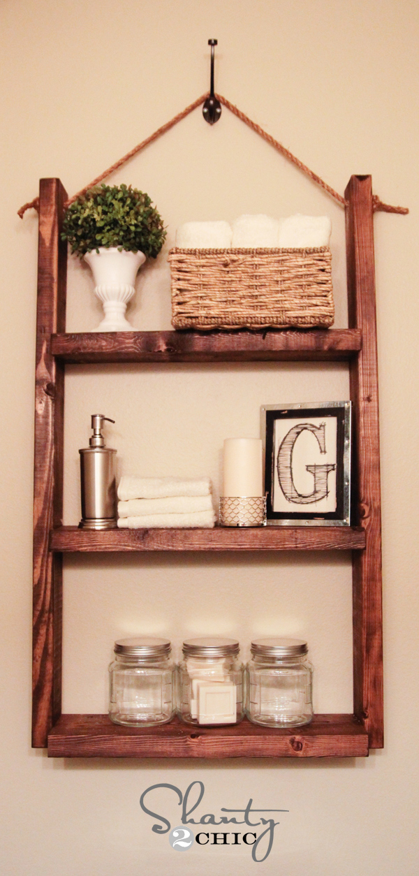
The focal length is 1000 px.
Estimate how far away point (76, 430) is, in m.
1.762
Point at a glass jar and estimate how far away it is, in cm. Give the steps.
Position in the image: (141, 682)
Edge pixels: (138, 726), (144, 636)
Size in the image = √((144 - 138)² + (726 - 636)²) = 90 px
True size ≈ 15.0 cm
Depth = focal length · true size / size in the image = 1000 · 15.0 / 90 = 166.7 cm
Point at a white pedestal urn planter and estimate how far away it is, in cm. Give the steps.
Position in the image: (114, 283)
Edge pixels: (113, 246), (115, 330)
Size in the image = √((115 - 113)² + (330 - 246)²) = 84 px
True size ≈ 14.2 cm
Depth = focal length · true size / size in the image = 1000 · 14.2 / 84 = 169.0 cm
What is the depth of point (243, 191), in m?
1.781
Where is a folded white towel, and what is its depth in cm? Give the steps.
Position in the image: (169, 521)
Edge pixels: (117, 523), (215, 520)
Size in the image = √((215 - 117)² + (523 - 520)²) = 98 px
True size ≈ 15.7 cm
Depth = focal length · true size / size in the image = 1000 · 15.7 / 98 = 160.2 cm
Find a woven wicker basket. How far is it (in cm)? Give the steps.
Position in the image: (251, 288)
Edge pixels: (172, 288), (332, 288)
Size in the image = 332 - 172 = 160 px
True size ≈ 25.5 cm
Depth = focal length · true size / size in the image = 1000 · 25.5 / 160 = 159.4 cm
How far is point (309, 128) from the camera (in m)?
1.792
